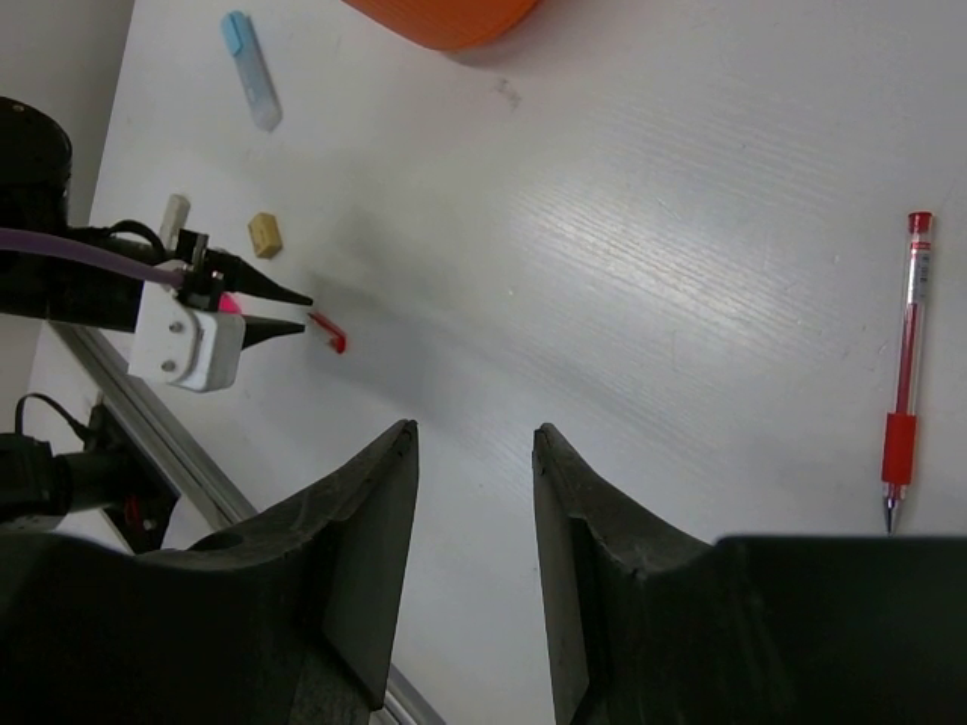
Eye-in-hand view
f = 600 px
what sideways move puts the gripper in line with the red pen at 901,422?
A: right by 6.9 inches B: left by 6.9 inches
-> A
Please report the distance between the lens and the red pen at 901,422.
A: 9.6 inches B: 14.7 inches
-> A
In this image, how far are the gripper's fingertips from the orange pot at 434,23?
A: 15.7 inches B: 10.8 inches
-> B
